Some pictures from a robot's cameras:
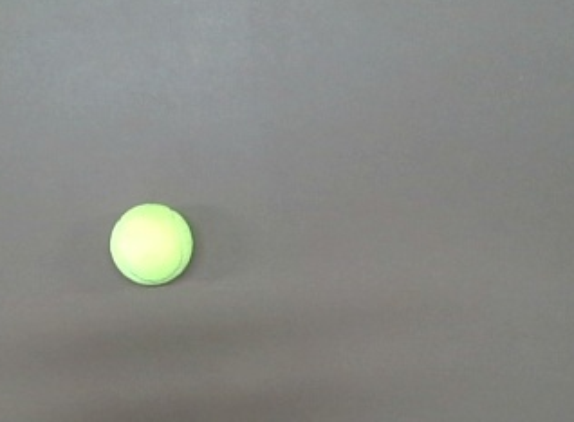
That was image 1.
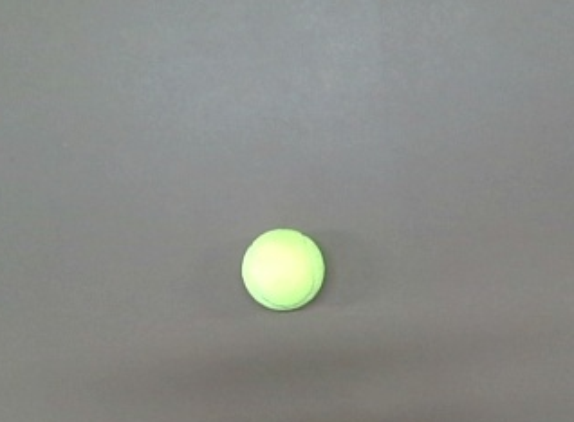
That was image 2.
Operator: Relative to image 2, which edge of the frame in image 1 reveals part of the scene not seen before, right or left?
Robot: Right.
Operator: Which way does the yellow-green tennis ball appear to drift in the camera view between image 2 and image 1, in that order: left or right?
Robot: Left.
